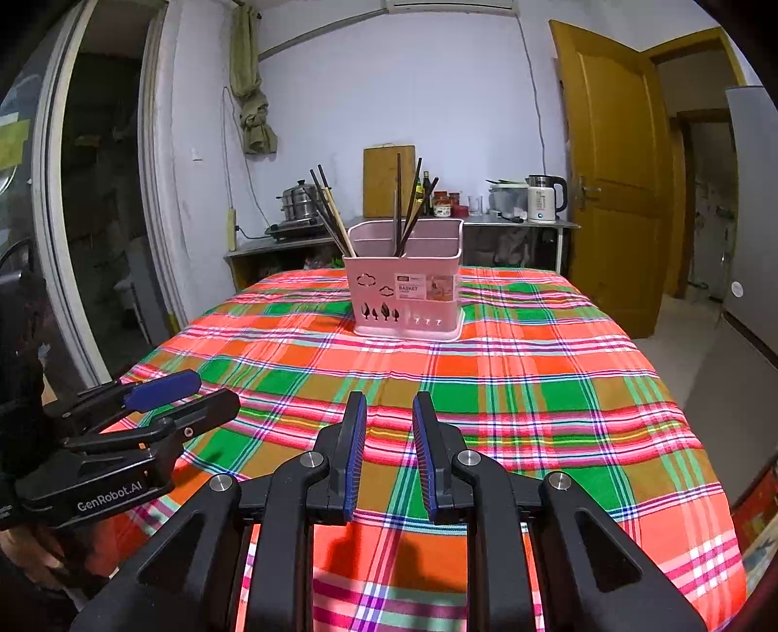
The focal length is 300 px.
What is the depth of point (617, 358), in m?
0.271
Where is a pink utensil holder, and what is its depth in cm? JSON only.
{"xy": [406, 297], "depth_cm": 36.5}
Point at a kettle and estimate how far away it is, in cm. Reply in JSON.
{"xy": [541, 194], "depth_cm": 116.3}
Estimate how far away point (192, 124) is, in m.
0.998
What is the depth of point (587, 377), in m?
0.258
